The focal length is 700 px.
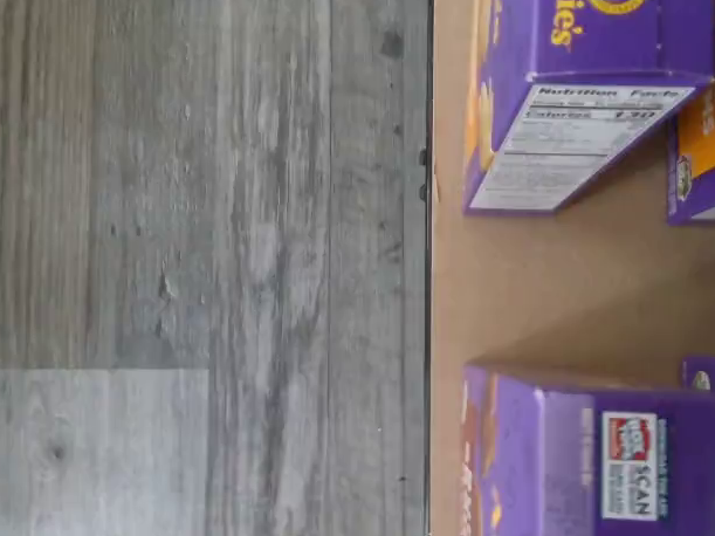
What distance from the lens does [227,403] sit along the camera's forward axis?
0.445 meters

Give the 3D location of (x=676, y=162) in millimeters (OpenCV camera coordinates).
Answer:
(161, -53, 358)

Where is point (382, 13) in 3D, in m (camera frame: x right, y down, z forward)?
(0.016, -0.166, 0.466)

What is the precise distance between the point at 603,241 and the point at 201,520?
0.291 metres

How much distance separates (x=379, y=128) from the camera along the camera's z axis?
45.9 cm

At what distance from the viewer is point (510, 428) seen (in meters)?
0.208

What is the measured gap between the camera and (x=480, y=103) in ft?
0.941

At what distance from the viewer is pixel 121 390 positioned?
450mm

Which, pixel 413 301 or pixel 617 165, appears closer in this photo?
pixel 617 165

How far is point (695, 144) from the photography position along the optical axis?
0.334 meters

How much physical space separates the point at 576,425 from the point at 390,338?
0.276 metres

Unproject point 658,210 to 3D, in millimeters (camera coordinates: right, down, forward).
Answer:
(157, -30, 370)

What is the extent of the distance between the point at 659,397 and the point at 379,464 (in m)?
0.287

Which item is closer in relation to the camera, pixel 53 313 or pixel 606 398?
pixel 606 398

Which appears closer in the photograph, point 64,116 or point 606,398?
point 606,398

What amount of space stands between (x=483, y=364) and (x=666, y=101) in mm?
175

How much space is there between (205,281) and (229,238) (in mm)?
32

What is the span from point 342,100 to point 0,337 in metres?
0.268

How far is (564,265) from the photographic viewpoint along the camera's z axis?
1.221ft

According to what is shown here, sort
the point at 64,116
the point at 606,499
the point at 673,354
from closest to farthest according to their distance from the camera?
the point at 606,499, the point at 673,354, the point at 64,116

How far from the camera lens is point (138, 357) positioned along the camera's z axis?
45.1 centimetres

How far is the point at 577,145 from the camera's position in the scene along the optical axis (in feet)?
0.786

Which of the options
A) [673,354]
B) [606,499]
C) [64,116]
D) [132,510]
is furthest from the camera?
[64,116]
